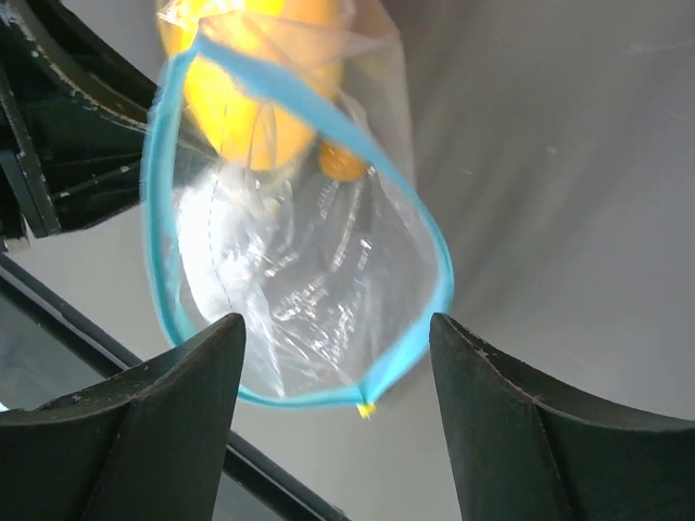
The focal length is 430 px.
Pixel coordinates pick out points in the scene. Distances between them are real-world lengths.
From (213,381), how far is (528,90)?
0.160 m

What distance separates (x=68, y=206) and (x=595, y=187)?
0.215m

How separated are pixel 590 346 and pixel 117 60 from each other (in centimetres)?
24.2

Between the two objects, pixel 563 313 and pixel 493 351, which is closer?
pixel 493 351

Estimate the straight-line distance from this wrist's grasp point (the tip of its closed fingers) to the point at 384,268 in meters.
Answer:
0.071

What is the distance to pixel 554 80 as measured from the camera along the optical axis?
0.548ft

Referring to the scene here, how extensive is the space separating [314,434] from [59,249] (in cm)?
22.7

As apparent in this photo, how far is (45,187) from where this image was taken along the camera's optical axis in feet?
0.508

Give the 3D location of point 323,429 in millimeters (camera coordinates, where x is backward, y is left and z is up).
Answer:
(-267, 15, -104)

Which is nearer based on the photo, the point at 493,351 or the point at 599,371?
the point at 493,351

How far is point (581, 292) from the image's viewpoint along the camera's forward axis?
18.7 cm

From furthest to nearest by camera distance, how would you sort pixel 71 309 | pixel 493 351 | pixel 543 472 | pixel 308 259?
pixel 71 309 > pixel 308 259 > pixel 493 351 > pixel 543 472

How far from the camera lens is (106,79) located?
0.568ft

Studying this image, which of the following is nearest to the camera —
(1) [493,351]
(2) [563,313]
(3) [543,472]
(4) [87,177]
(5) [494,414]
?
(3) [543,472]

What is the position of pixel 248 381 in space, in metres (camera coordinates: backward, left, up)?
(-0.234, 0.055, -0.065)

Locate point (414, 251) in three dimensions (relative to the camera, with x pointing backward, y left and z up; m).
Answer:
(-0.208, -0.033, 0.006)

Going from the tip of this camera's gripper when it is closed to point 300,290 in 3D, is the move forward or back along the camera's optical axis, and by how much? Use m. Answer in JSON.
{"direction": "forward", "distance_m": 0.080}

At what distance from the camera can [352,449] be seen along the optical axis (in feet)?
0.862

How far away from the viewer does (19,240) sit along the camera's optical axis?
16.1 cm

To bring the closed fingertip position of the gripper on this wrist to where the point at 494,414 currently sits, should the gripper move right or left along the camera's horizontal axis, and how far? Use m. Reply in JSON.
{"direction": "right", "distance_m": 0.034}

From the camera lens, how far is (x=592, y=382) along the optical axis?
0.197 meters

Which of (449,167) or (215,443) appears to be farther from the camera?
(449,167)

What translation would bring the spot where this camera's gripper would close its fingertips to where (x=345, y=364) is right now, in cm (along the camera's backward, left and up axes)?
(-7.9, -0.3, -3.4)

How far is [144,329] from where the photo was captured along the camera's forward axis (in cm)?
29.9

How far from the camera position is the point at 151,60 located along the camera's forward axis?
0.230 m

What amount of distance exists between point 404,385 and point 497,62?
165mm

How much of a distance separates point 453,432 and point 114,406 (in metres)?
0.086
